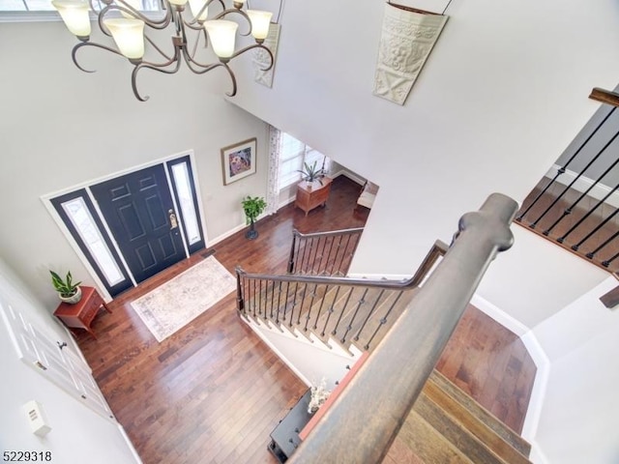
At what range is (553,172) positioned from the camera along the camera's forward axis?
11.3 ft

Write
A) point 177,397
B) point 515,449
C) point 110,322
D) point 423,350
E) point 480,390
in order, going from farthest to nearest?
1. point 110,322
2. point 177,397
3. point 480,390
4. point 515,449
5. point 423,350

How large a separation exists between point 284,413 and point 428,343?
11.5ft

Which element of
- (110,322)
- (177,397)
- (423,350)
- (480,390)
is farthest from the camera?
(110,322)

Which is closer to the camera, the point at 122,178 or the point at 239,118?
the point at 122,178

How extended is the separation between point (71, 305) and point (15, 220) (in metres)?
1.18

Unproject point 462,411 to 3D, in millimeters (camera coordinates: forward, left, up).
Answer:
(1832, -994, -1164)

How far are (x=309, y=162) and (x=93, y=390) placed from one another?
530 centimetres

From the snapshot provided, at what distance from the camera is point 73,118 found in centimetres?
281

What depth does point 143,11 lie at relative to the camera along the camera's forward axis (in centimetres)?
290

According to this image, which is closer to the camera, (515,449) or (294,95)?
(515,449)

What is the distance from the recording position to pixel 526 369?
7.79 ft

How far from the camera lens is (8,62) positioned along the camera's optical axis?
2287mm

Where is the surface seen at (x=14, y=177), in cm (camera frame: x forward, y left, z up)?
(268, 280, 52)

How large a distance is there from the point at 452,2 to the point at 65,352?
15.0 feet

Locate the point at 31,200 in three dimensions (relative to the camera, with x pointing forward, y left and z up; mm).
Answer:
(2887, 2842, 321)

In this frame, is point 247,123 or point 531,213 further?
point 247,123

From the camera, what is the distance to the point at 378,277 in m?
3.30

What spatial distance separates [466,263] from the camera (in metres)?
0.57

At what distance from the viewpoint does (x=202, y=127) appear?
12.9ft

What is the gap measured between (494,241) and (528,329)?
8.90ft

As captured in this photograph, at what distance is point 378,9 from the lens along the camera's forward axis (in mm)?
2215

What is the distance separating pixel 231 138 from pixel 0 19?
2.54m
